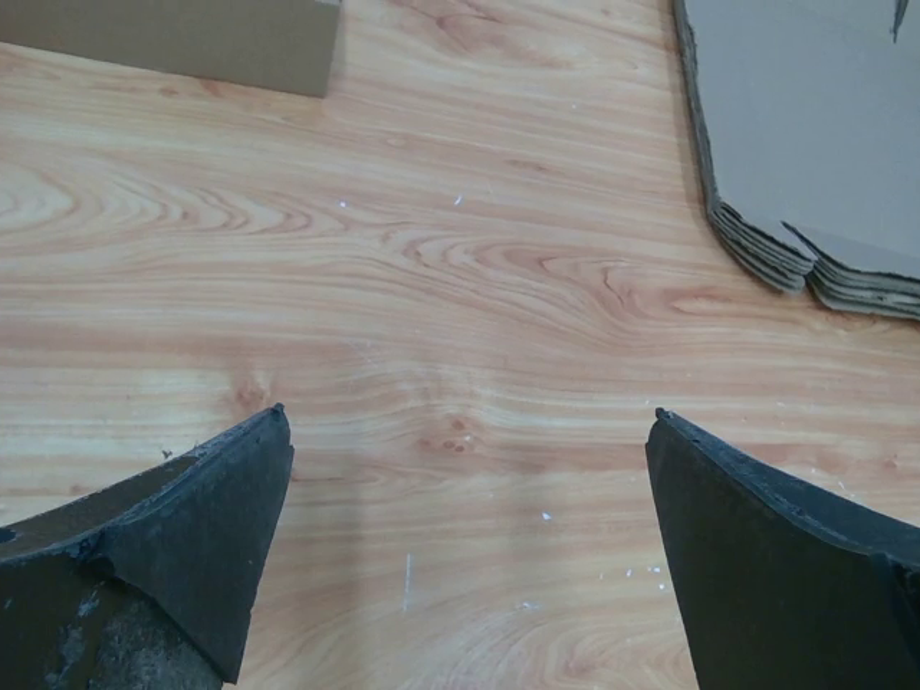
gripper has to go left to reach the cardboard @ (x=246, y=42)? Yes.
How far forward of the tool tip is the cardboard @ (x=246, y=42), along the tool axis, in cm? 22.6
